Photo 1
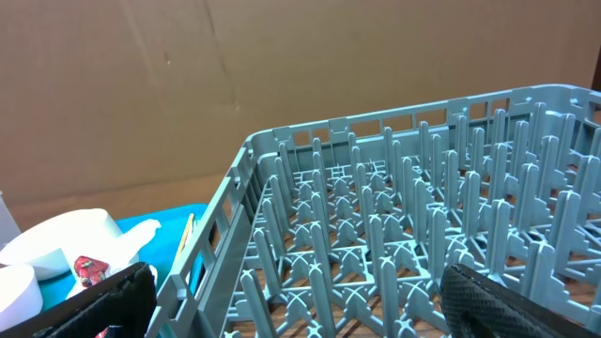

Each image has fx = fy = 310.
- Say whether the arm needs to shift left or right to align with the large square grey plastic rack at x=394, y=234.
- Right
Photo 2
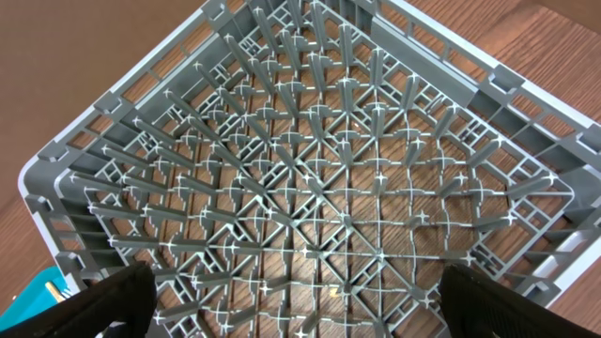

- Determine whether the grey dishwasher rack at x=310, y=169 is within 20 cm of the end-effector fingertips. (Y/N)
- N
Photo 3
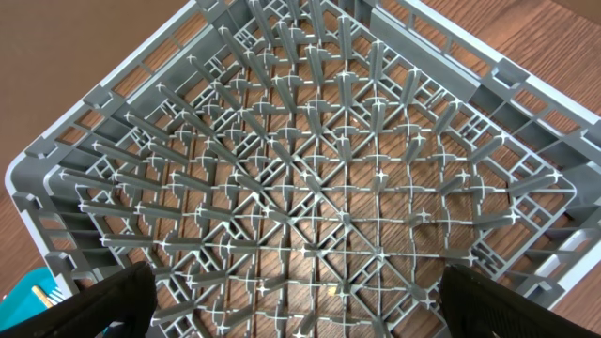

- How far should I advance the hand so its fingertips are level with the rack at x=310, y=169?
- Approx. 28.1 cm
